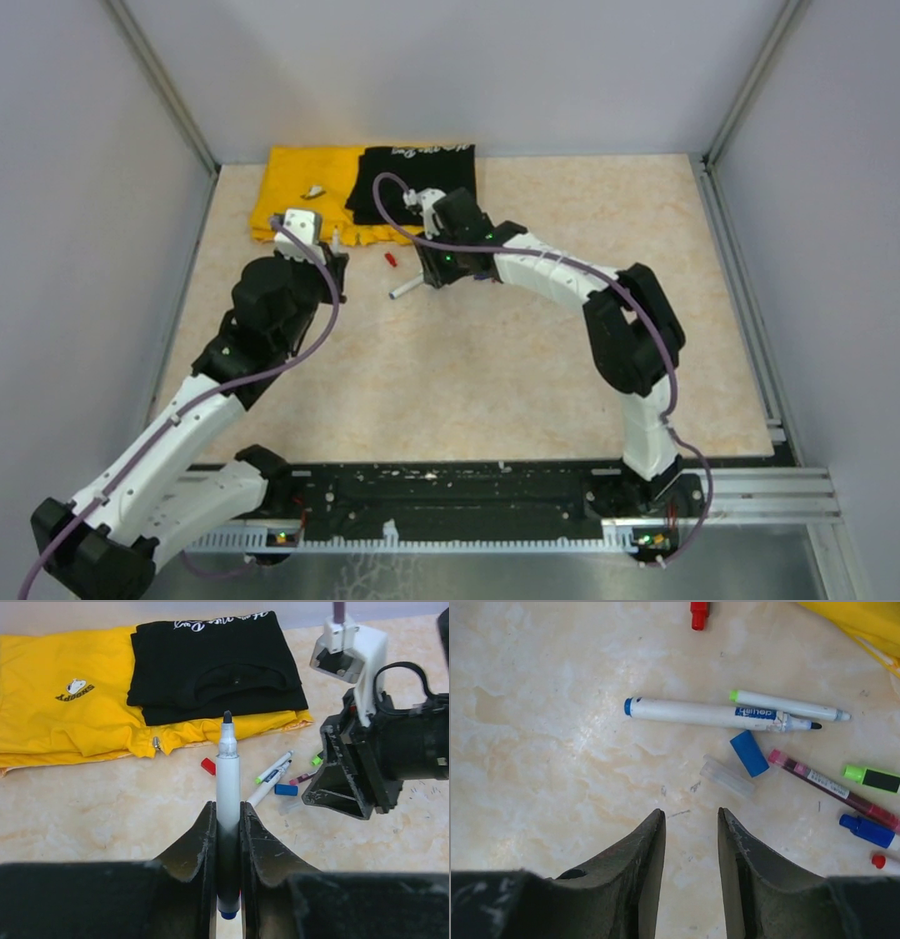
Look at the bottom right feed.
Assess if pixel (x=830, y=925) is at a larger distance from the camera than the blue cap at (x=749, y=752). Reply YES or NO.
NO
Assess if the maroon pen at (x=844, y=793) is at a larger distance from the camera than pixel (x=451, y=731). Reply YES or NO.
NO
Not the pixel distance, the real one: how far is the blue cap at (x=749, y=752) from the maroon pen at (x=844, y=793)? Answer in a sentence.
The distance of the blue cap at (x=749, y=752) from the maroon pen at (x=844, y=793) is about 0.070 m.
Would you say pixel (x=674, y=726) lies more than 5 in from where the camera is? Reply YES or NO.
YES
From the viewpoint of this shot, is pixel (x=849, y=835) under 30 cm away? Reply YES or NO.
YES
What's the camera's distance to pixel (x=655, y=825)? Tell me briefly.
Looking through the camera, pixel (x=655, y=825) is about 0.115 m away.
